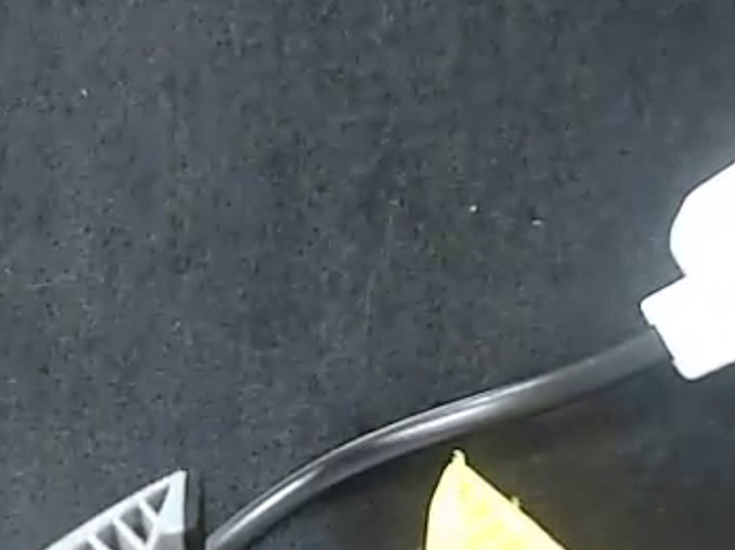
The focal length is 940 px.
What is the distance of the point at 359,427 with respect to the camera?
0.113 m

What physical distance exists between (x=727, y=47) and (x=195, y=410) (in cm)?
7.4

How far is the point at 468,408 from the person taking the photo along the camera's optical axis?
4.30 inches

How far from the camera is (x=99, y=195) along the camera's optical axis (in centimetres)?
12.8

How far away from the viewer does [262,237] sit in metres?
0.121

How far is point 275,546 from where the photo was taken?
4.41 inches

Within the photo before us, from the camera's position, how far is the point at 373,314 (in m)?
0.115

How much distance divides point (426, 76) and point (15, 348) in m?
0.065

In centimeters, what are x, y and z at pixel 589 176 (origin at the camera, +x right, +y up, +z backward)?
(2.5, 1.1, -11.3)

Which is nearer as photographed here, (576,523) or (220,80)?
(576,523)

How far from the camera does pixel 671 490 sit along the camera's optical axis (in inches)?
4.10

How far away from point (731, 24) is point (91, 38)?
0.266 feet

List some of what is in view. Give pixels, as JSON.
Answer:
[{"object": "black cord", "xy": [432, 436]}]

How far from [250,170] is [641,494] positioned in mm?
61

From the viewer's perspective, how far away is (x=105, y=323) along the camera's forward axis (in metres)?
0.123

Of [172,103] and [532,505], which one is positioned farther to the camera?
[172,103]

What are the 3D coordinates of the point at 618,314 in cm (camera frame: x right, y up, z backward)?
(2.8, -0.5, -10.9)
